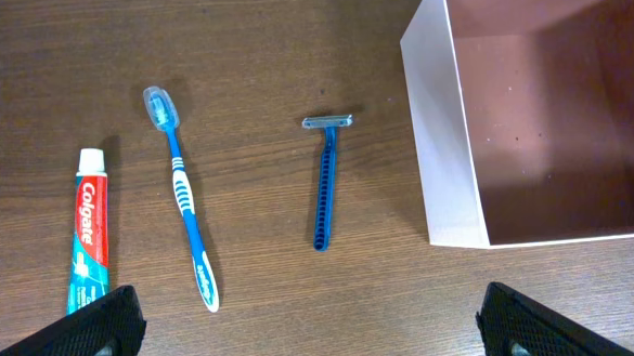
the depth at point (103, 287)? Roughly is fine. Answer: About 27 cm.
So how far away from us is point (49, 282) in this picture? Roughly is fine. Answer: Roughly 28 cm.
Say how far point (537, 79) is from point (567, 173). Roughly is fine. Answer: About 9 cm.
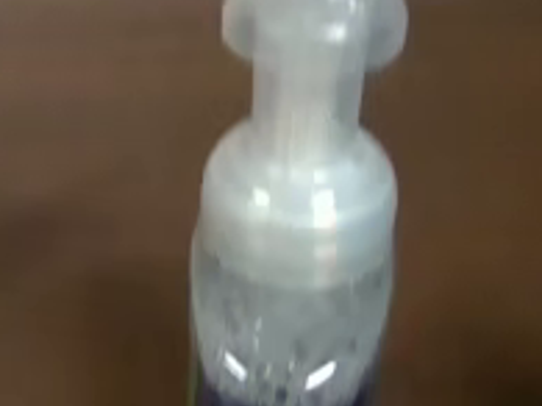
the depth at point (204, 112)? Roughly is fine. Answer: About 47 cm.
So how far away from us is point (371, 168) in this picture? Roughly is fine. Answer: Roughly 19 cm.
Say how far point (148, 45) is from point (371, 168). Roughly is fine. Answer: About 36 cm.
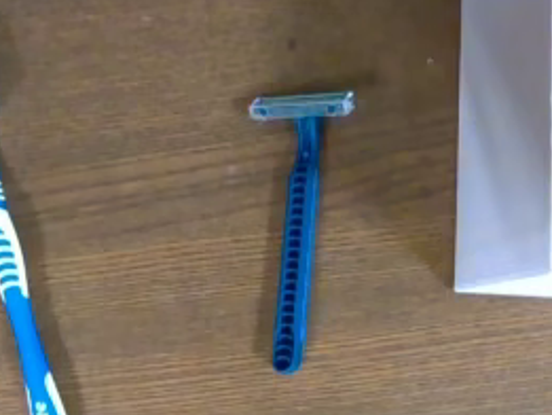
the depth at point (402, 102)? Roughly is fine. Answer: About 30 cm.
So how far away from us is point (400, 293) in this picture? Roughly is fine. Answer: Roughly 29 cm.
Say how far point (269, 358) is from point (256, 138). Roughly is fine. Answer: About 9 cm.
